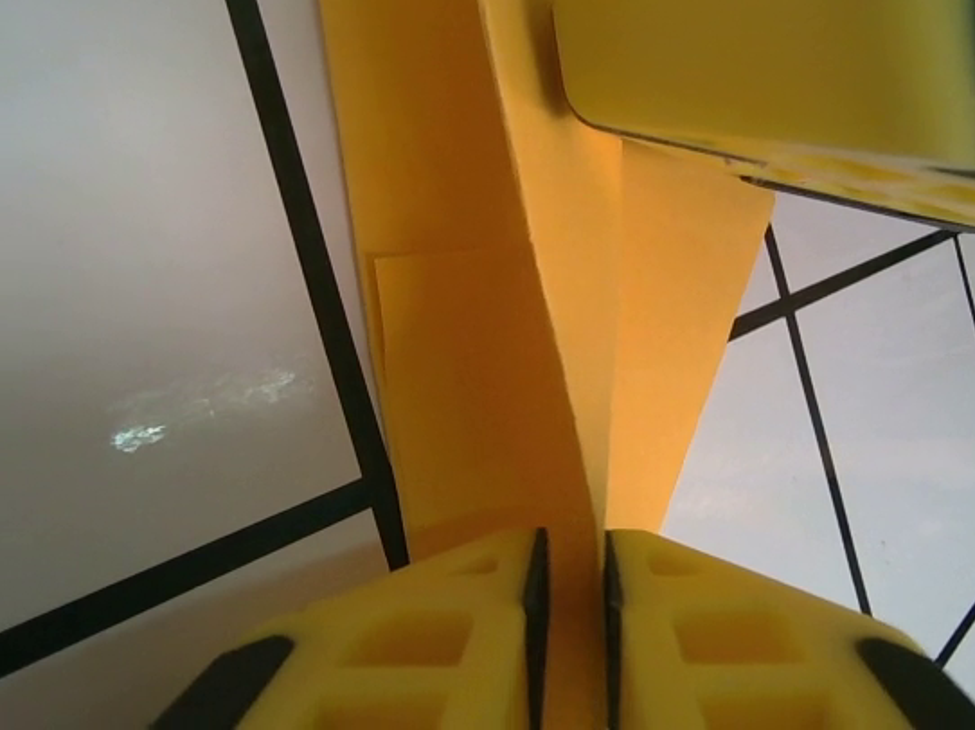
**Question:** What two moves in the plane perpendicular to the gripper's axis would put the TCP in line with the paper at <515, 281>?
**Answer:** Left by 0.8 centimeters; up by 3.3 centimeters

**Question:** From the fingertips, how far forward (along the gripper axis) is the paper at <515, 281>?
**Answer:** 1.7 centimeters

